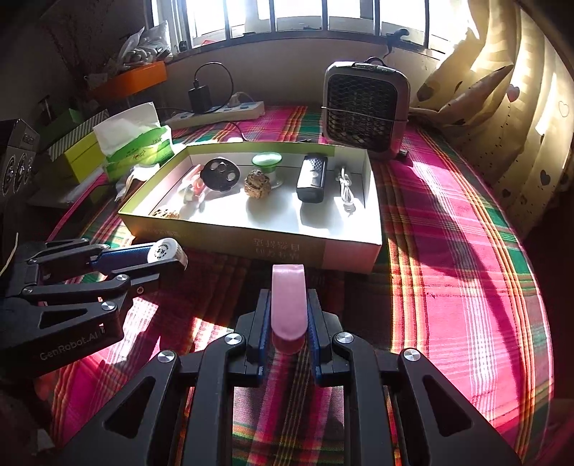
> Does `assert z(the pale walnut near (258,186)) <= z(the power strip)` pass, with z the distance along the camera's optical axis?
Yes.
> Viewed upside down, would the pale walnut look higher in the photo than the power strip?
Yes.
